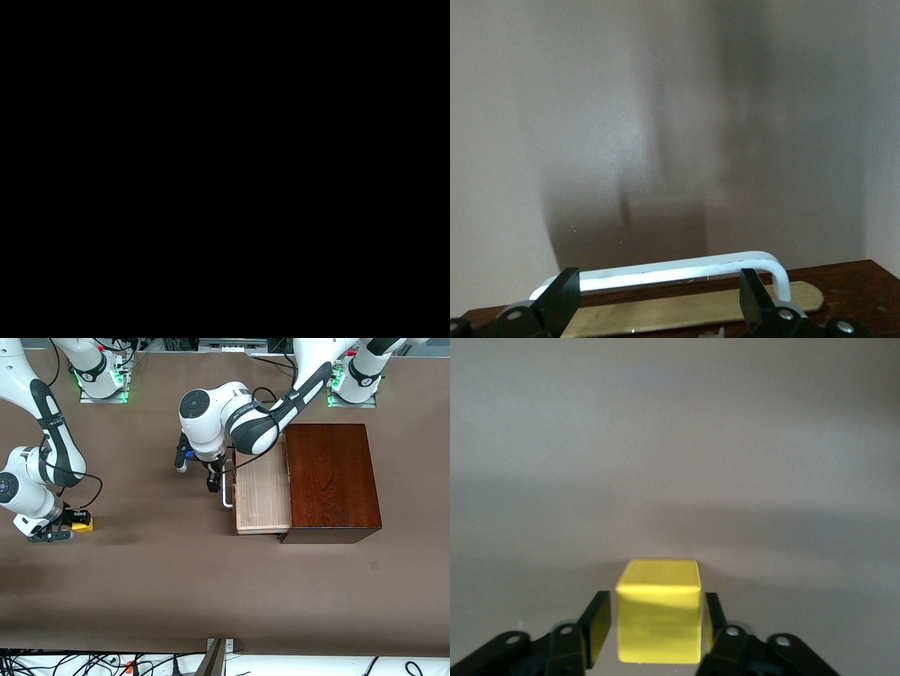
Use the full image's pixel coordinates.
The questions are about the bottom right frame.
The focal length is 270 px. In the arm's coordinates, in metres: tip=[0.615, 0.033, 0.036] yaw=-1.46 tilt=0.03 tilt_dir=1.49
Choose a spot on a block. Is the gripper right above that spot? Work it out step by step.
Block: pixel (660, 620)
Where the gripper would land: (658, 607)
Error right in the image ≈ 0.002 m
Error up in the image ≈ -0.003 m
Image right, in the arm's axes = (cos(yaw), sin(yaw)) = (cos(-1.46), sin(-1.46)) = (0.111, -0.994)
Image up, in the arm's axes = (-sin(yaw), cos(yaw)) = (0.994, 0.111)
Move = error right × image right + error up × image up = 0.002 × (0.111, -0.994) + (-0.003) × (0.994, 0.111) = (-0.003, -0.002) m
Goal = tip + move = (0.615, 0.033) + (-0.003, -0.002) = (0.612, 0.031) m
Length of the move = √((-0.003)² + (-0.002)²) = 0.004 m
Lined up (within 0.02 m)? 0.004 < 0.02, so yes
